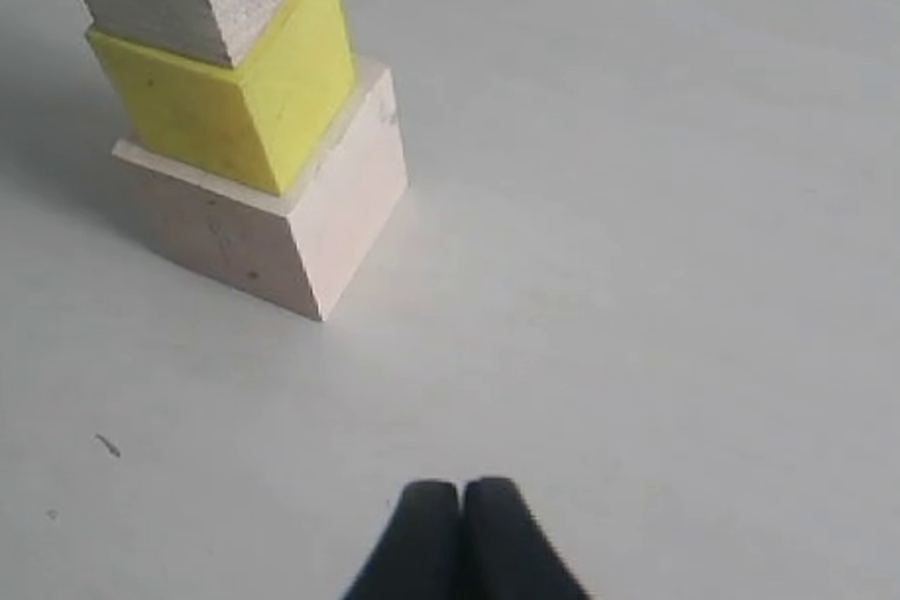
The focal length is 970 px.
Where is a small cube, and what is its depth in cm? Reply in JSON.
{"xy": [248, 122], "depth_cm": 31.9}
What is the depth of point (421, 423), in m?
0.388
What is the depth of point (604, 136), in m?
0.458
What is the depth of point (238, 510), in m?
0.374
